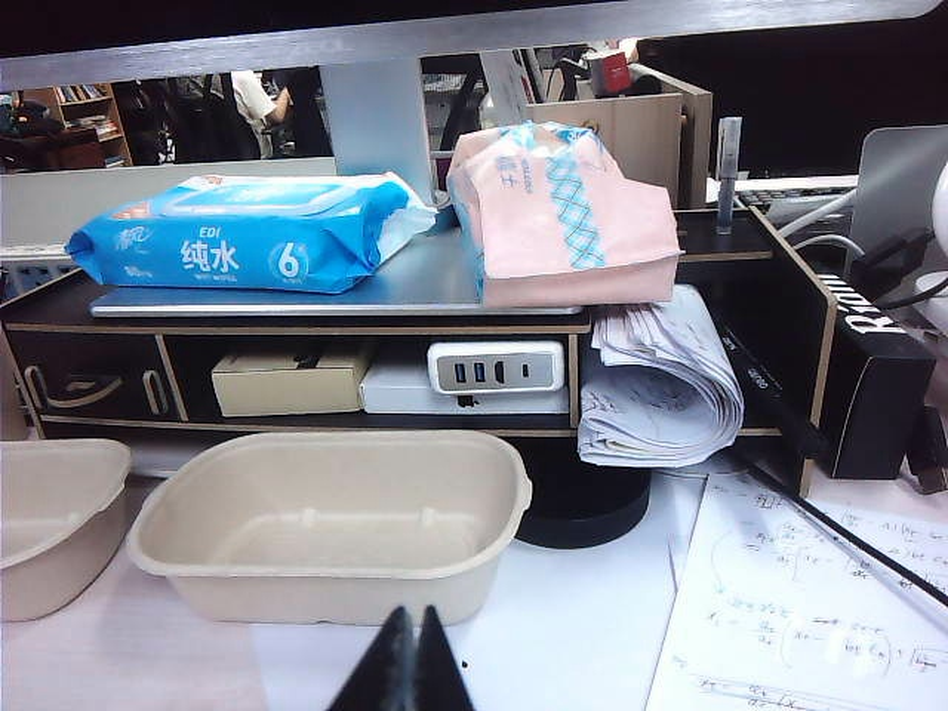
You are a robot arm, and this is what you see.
[request] hand lined up w/ the pink pack at (x=572, y=208) to within 0.03 metres? Yes or no?
[reply] No.
[request] Say whether the beige paper box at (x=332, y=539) is less than 0.2 metres from the pincer tips. Yes or no?
[reply] No.
[request] how far till the fingertips are even with the blue wipes pack at (x=246, y=231)
[reply] Around 0.308 metres.
[request] sideways move needed to align with the blue wipes pack at (x=246, y=231)?
[reply] 0.135 metres to the left.
[request] If we only count the gripper's forward direction, how far is the pink pack at (x=572, y=208) from the fingertips?
[reply] Around 0.277 metres.
[request] how far left or right do the fingers have to go to be in line with the white power strip
[reply] 0.011 metres to the right.
[request] How far must the jaws travel forward to reach the level of the white power strip?
[reply] Around 0.258 metres.
